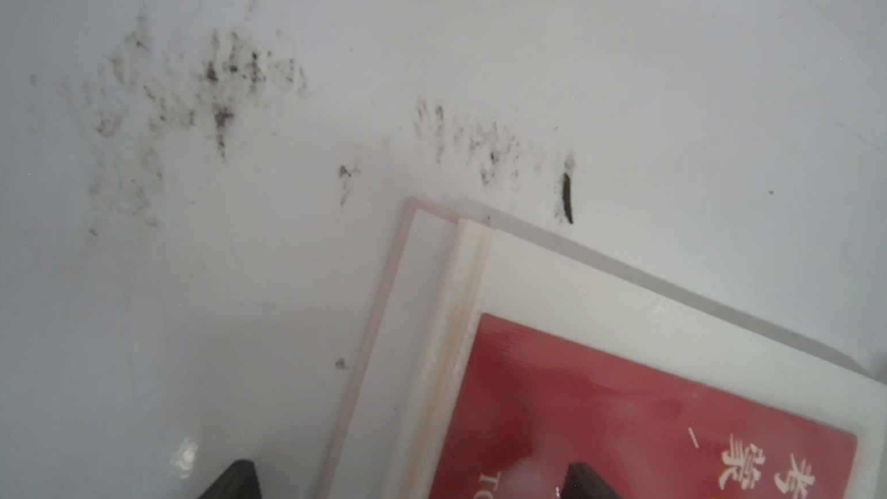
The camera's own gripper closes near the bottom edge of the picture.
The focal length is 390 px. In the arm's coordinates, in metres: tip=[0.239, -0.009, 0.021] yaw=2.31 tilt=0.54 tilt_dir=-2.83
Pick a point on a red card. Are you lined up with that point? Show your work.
Red card: at (730, 472)
Going straight down, the gripper lands at: (412, 465)
Error right in the picture ≈ 0.102 m
Error up in the picture ≈ -0.009 m
Picture right, in the arm's axes = (cos(yaw), sin(yaw)) = (cos(2.31), sin(2.31)) = (-0.674, 0.739)
Picture up, in the arm's axes = (-sin(yaw), cos(yaw)) = (-0.739, -0.674)
Move = error right · picture right + error up · picture up = 0.102 · (-0.674, 0.739) + (-0.009) · (-0.739, -0.674) = (-0.062, 0.081) m
Target = tip + move = (0.239, -0.009) + (-0.062, 0.081) = (0.177, 0.072) m
Distance to move = √((-0.062)² + 0.081²) = 0.102 m
Lined up (within 0.02 m)? 0.102 ≥ 0.02, so no
